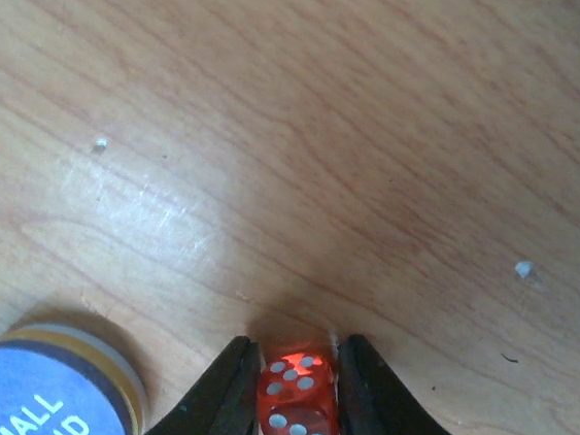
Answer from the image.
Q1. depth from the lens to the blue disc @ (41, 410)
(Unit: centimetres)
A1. Roughly 9.5 centimeters from the viewpoint.

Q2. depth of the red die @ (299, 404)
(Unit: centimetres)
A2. Roughly 8.2 centimeters from the viewpoint.

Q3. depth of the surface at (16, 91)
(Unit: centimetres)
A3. Roughly 8.4 centimeters from the viewpoint.

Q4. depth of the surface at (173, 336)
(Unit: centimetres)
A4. Roughly 10.0 centimeters from the viewpoint.

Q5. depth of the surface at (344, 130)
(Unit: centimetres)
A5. Roughly 8.1 centimeters from the viewpoint.

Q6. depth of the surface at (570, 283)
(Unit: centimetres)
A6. Roughly 8.6 centimeters from the viewpoint.

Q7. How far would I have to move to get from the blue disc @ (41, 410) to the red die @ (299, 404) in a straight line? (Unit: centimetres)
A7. Estimated: 6.2 centimeters.

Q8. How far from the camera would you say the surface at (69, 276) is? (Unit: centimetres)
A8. It's 9.7 centimeters away.

